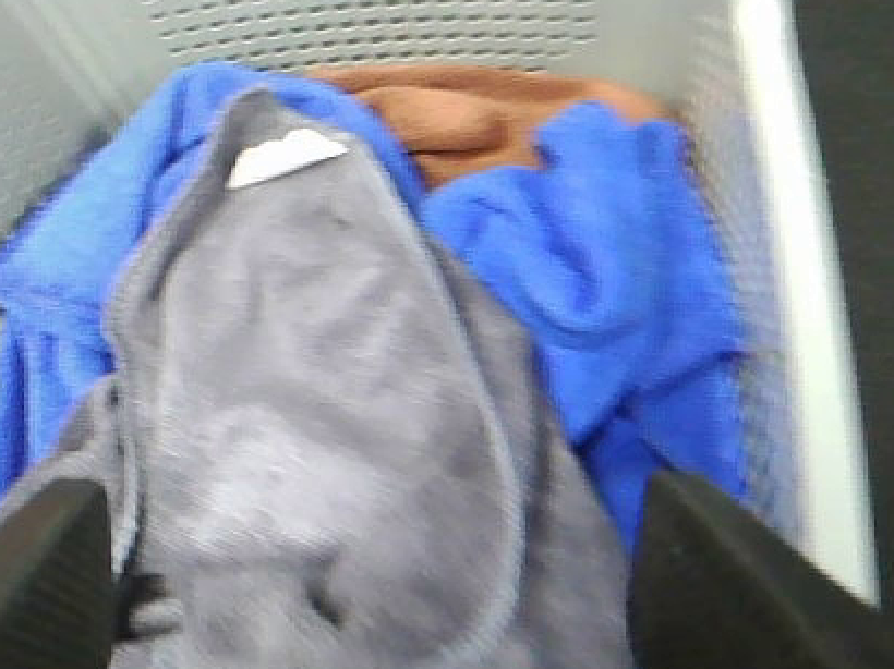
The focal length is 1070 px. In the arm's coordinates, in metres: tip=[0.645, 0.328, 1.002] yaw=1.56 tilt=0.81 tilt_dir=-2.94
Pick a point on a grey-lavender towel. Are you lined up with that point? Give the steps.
Grey-lavender towel: at (332, 452)
Going straight down, the gripper lands at: (483, 661)
Offset right in the picture ≈ -0.041 m
Offset up in the picture ≈ 0.056 m
Picture right, in the arm's axes = (cos(yaw), sin(yaw)) = (cos(1.56), sin(1.56)) = (0.011, 1.000)
Picture up, in the arm's axes = (-sin(yaw), cos(yaw)) = (-1.000, 0.011)
Move = offset right · picture right + offset up · picture up = -0.041 · (0.011, 1.000) + 0.056 · (-1.000, 0.011) = (-0.056, -0.040) m
New position = tip + move = (0.645, 0.328) + (-0.056, -0.040) = (0.589, 0.288) m
Length of the move = √((-0.056)² + (-0.040)²) = 0.069 m
Lined up (within 0.02 m)? 0.069 ≥ 0.02, so no
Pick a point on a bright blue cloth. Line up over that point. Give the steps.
Bright blue cloth: at (613, 277)
Going straight down, the gripper lands at: (483, 661)
Offset right in the picture ≈ 0.040 m
Offset up in the picture ≈ 0.112 m
Picture right, in the arm's axes = (cos(yaw), sin(yaw)) = (cos(1.56), sin(1.56)) = (0.011, 1.000)
Picture up, in the arm's axes = (-sin(yaw), cos(yaw)) = (-1.000, 0.011)
Move = offset right · picture right + offset up · picture up = 0.040 · (0.011, 1.000) + 0.112 · (-1.000, 0.011) = (-0.112, 0.041) m
New position = tip + move = (0.645, 0.328) + (-0.112, 0.041) = (0.533, 0.369) m
Length of the move = √((-0.112)² + 0.041²) = 0.119 m
Lined up before moving (within 0.02 m)? 0.119 ≥ 0.02, so no
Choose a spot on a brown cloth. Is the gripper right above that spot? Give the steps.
Brown cloth: at (439, 101)
Going straight down, the gripper lands at: (483, 661)
Offset right in the picture ≈ -0.017 m
Offset up in the picture ≈ 0.217 m
Picture right, in the arm's axes = (cos(yaw), sin(yaw)) = (cos(1.56), sin(1.56)) = (0.011, 1.000)
Picture up, in the arm's axes = (-sin(yaw), cos(yaw)) = (-1.000, 0.011)
Move = offset right · picture right + offset up · picture up = -0.017 · (0.011, 1.000) + 0.217 · (-1.000, 0.011) = (-0.217, -0.015) m
New position = tip + move = (0.645, 0.328) + (-0.217, -0.015) = (0.428, 0.313) m
Length of the move = √((-0.217)² + (-0.015)²) = 0.218 m
Lined up (within 0.02 m)? 0.218 ≥ 0.02, so no
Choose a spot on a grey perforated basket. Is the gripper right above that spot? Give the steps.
Grey perforated basket: at (5, 123)
Going straight down, the gripper lands at: (483, 661)
Offset right in the picture ≈ -0.165 m
Offset up in the picture ≈ 0.184 m
Picture right, in the arm's axes = (cos(yaw), sin(yaw)) = (cos(1.56), sin(1.56)) = (0.011, 1.000)
Picture up, in the arm's axes = (-sin(yaw), cos(yaw)) = (-1.000, 0.011)
Move = offset right · picture right + offset up · picture up = -0.165 · (0.011, 1.000) + 0.184 · (-1.000, 0.011) = (-0.186, -0.163) m
New position = tip + move = (0.645, 0.328) + (-0.186, -0.163) = (0.459, 0.165) m
Length of the move = √((-0.186)² + (-0.163)²) = 0.247 m
Lined up (within 0.02 m)? 0.247 ≥ 0.02, so no
